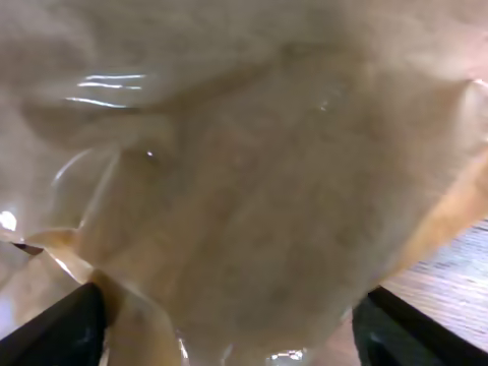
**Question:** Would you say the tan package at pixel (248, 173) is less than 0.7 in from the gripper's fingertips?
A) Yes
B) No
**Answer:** B) No

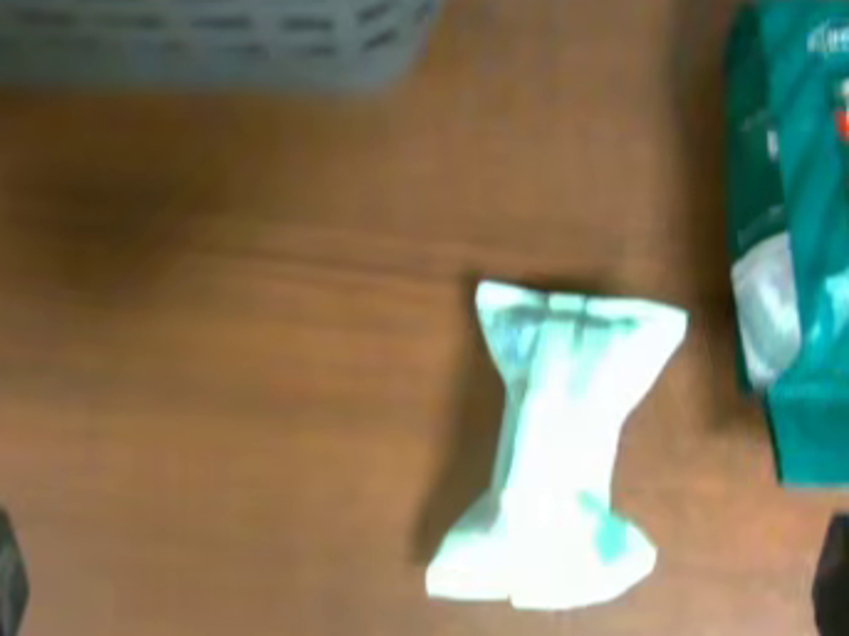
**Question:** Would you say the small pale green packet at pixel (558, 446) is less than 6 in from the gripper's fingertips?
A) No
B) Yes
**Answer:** A) No

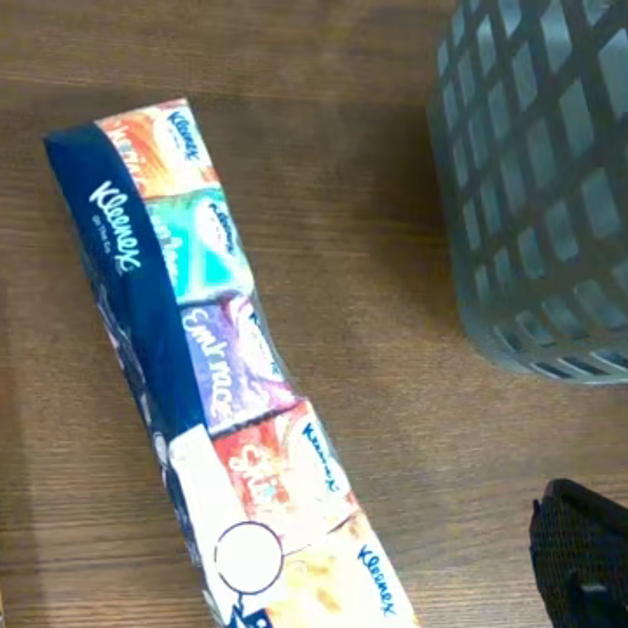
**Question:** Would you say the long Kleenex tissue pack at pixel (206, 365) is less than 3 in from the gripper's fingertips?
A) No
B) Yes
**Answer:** A) No

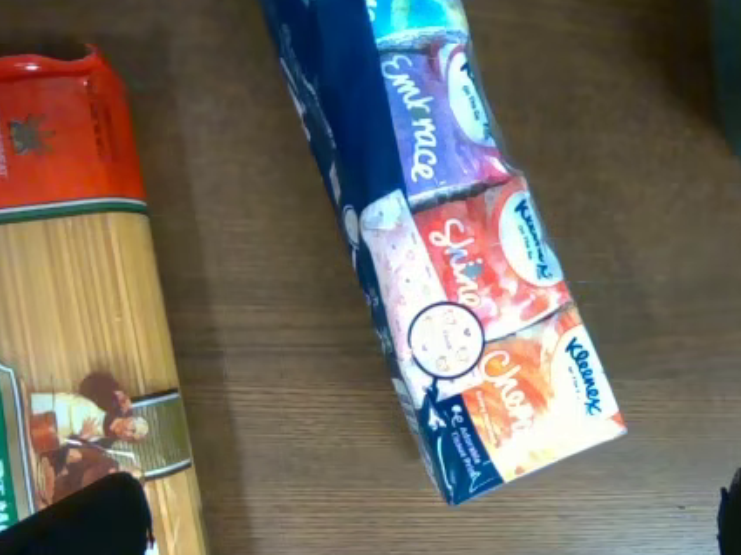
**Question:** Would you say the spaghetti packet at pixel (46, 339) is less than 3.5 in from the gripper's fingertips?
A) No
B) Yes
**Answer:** A) No

